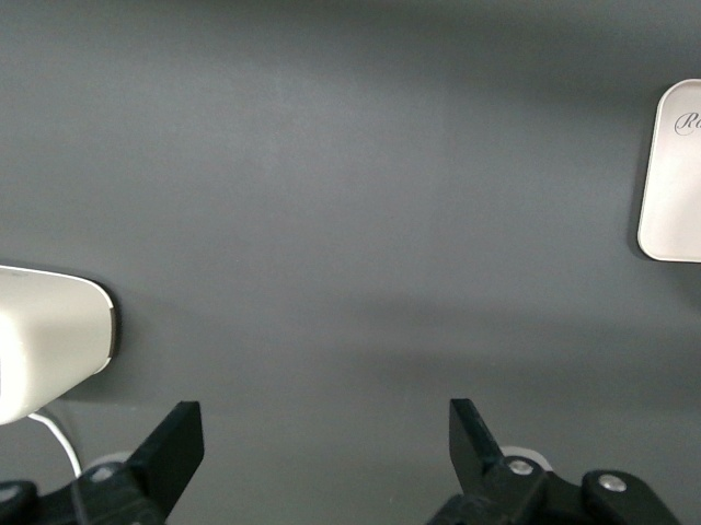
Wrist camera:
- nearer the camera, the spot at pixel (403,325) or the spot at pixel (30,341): spot at pixel (30,341)
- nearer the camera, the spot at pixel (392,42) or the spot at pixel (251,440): spot at pixel (392,42)
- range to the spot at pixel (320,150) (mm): 534
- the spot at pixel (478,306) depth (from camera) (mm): 565
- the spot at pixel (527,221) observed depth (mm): 544
